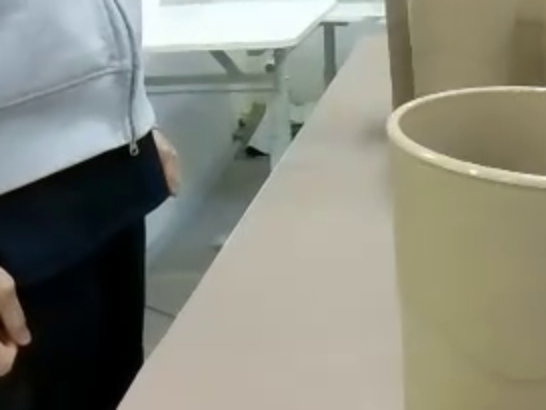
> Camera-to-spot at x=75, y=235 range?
0.634 m
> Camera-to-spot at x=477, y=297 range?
0.165 m
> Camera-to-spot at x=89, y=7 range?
0.592 m
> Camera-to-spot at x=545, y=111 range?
0.218 m
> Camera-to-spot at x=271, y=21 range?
1.507 m
